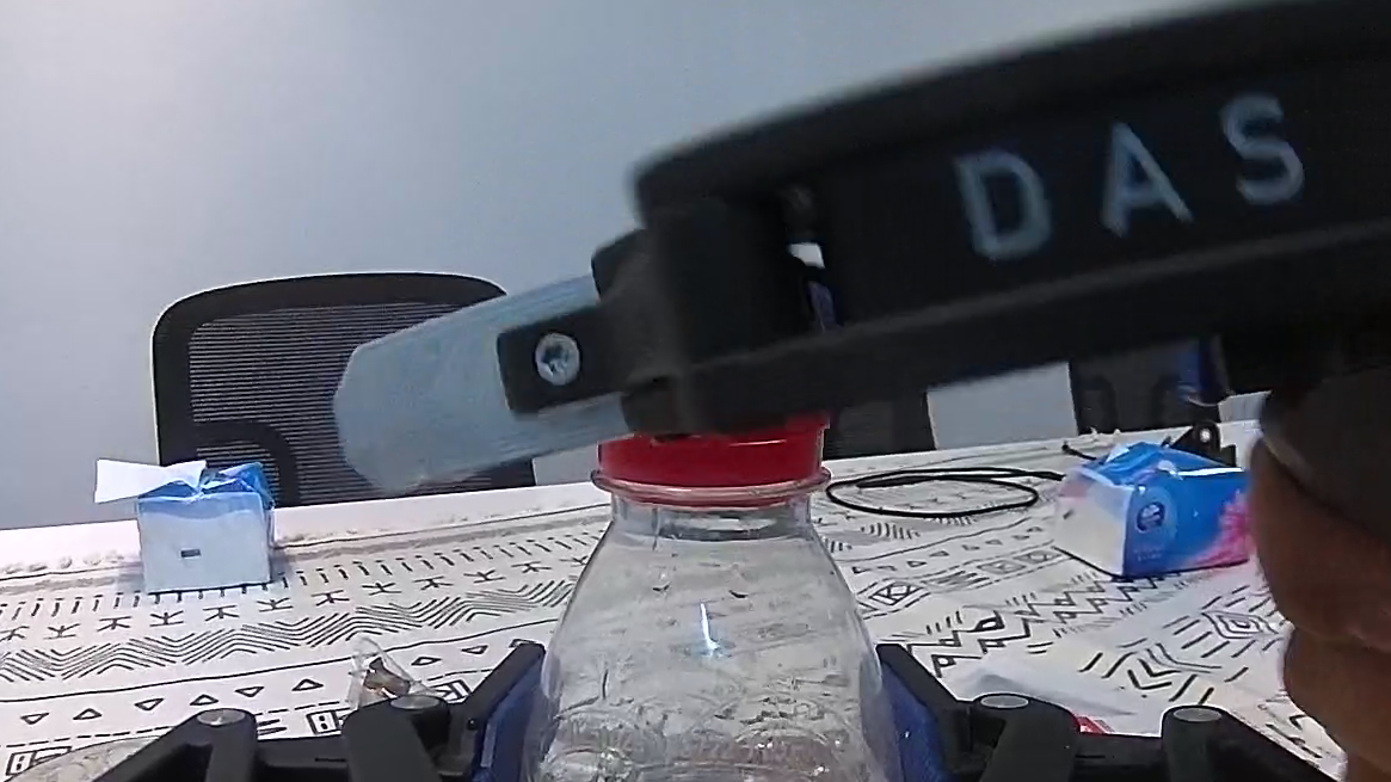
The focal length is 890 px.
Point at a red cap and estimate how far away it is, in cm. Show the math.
Location: (780, 456)
Edge pixels: (599, 472), (822, 449)
Span in the image = √((822 − 599)² + (472 − 449)²) = 224 px
True span ≈ 2.7 cm
Distance from the camera = focal length × true span / span in the image = 890 × 2.7 / 224 = 10.7 cm
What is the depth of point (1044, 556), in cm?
64.6
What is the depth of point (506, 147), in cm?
159.5
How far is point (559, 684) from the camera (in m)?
0.109
